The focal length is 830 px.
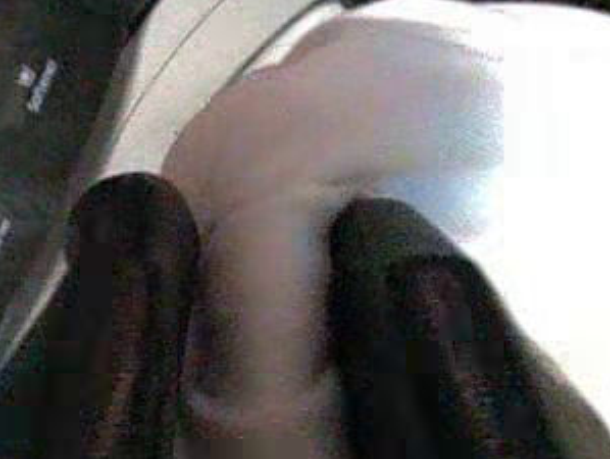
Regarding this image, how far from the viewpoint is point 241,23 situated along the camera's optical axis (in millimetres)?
512

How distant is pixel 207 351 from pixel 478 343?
2.8 centimetres

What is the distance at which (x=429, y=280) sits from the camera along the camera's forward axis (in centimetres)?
7.7

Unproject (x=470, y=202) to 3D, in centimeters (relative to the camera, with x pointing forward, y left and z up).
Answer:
(10.5, -2.0, 0.3)

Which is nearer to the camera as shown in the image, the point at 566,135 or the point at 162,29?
the point at 566,135

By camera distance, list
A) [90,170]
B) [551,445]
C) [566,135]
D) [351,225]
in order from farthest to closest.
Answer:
[90,170] → [566,135] → [351,225] → [551,445]

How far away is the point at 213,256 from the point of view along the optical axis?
0.091 metres

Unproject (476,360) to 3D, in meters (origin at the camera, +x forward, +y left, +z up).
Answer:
(0.071, -0.013, -0.010)

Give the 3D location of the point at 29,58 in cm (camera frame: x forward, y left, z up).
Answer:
(41.4, 14.5, 9.0)

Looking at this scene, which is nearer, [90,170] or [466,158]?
[466,158]

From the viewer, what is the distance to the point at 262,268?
8.8 cm

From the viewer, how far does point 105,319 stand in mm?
69

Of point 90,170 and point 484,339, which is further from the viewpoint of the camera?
point 90,170

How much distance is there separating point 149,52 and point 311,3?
10.4cm

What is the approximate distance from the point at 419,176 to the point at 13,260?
0.375m

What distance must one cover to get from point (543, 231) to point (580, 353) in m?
0.015

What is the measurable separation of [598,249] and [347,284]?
4.3cm

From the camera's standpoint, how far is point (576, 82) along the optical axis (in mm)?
121

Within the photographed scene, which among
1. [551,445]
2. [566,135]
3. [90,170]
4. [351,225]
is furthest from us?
[90,170]

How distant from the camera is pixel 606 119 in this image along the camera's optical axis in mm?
120

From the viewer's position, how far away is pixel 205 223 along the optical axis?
0.312ft

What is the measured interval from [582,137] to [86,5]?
36.6 centimetres

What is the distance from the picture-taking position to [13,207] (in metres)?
0.428
